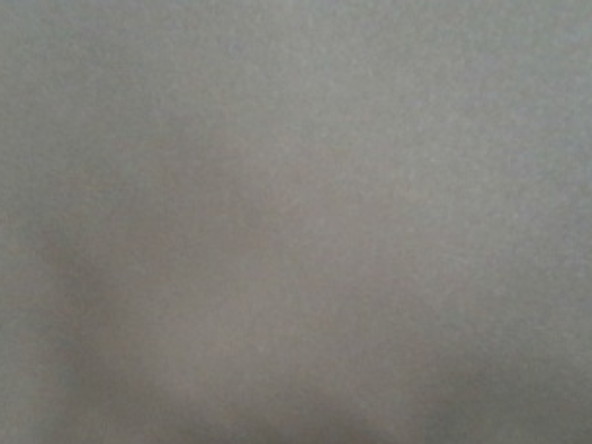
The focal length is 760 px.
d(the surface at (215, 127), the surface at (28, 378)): 2.5in.
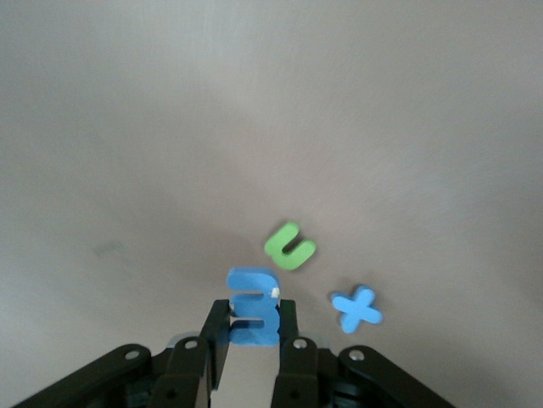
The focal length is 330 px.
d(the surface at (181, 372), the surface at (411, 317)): 6.0in.
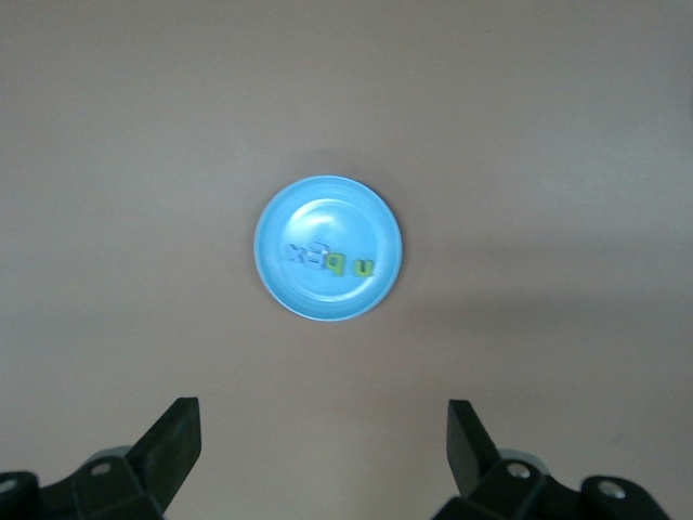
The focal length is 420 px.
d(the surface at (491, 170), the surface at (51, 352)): 28.0in.
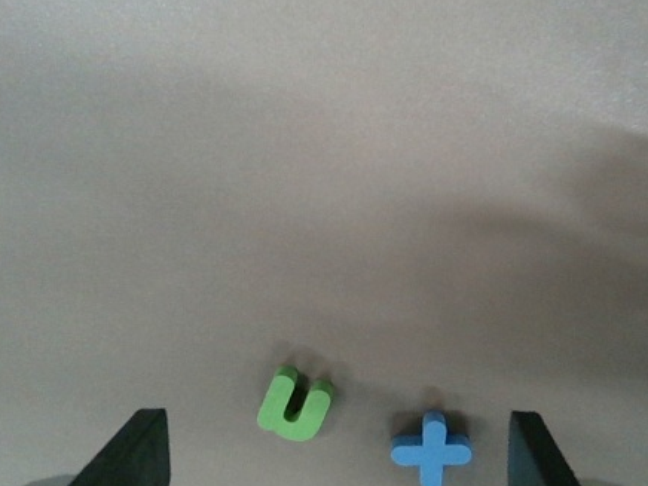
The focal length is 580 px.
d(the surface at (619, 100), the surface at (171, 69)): 6.0in.
